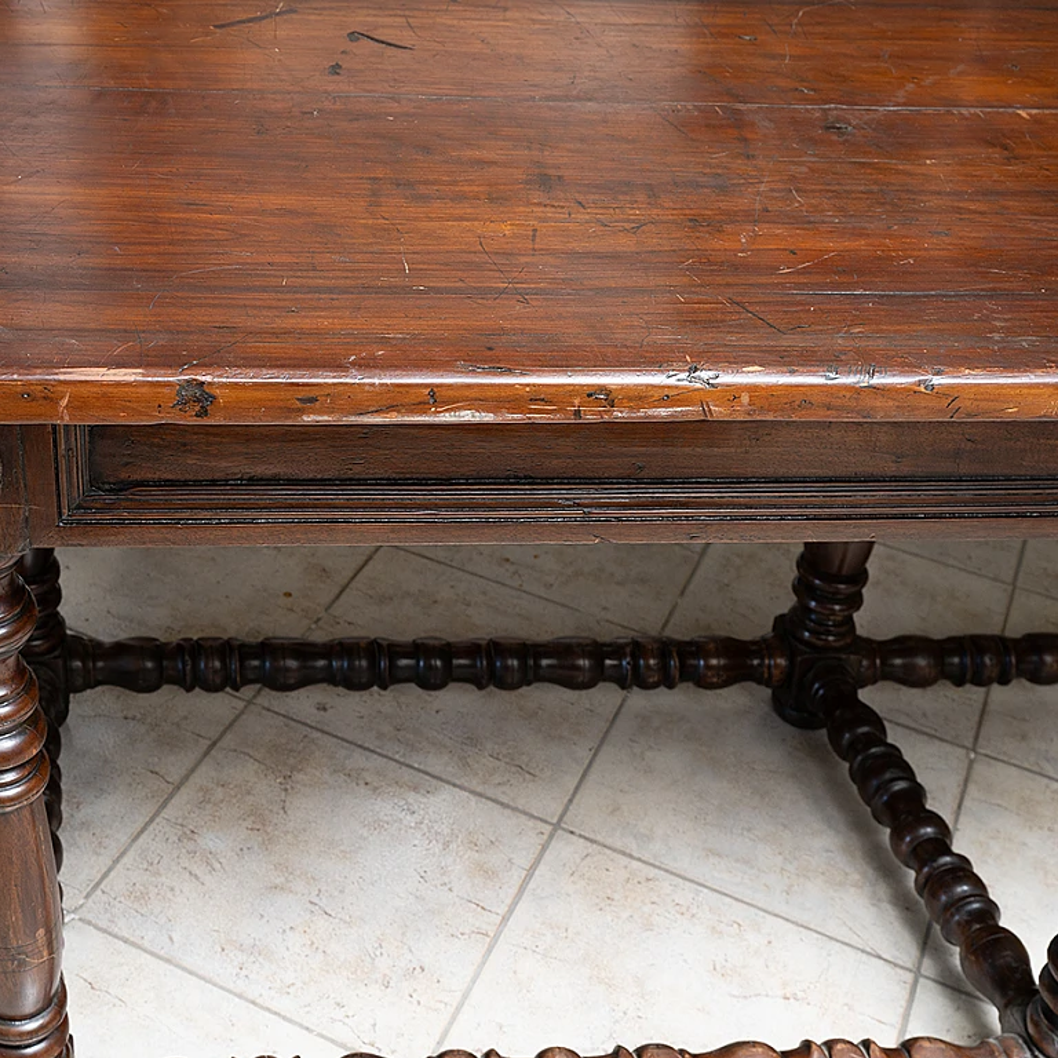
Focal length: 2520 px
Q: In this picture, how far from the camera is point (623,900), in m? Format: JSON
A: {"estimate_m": 2.43}
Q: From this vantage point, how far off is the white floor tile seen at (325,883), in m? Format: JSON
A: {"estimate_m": 2.43}
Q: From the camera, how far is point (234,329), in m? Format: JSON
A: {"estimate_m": 1.77}
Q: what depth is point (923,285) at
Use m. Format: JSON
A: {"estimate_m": 1.85}
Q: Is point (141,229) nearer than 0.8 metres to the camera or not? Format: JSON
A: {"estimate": false}
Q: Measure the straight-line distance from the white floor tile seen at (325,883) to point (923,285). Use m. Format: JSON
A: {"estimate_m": 0.90}
